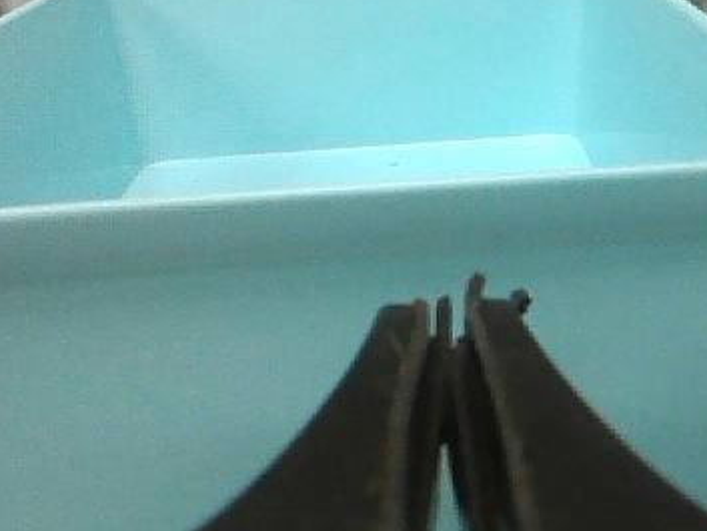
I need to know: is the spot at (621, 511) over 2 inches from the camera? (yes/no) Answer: Yes
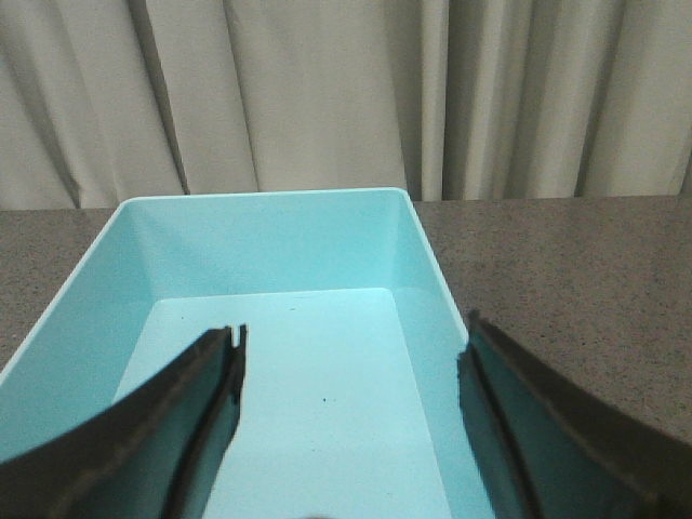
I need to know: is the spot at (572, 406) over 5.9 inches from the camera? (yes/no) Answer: No
